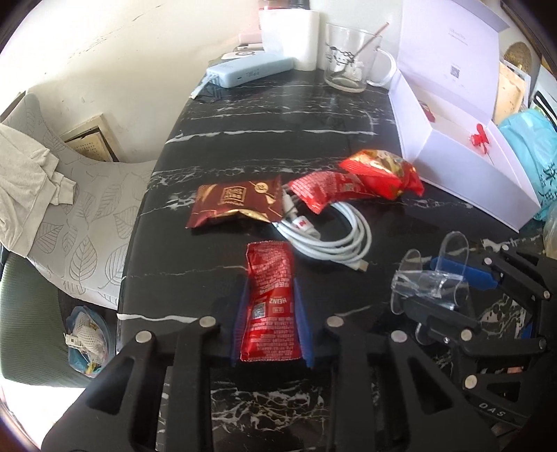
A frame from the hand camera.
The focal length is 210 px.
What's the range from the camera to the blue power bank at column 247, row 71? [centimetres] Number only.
27.3
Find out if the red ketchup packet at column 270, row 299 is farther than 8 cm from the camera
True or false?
True
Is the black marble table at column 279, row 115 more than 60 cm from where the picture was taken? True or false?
False
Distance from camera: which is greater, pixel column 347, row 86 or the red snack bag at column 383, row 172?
pixel column 347, row 86
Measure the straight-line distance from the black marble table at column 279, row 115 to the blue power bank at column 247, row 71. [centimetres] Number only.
12.6
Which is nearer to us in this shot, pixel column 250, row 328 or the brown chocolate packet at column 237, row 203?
pixel column 250, row 328
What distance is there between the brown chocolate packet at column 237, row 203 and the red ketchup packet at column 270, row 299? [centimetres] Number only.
7.1
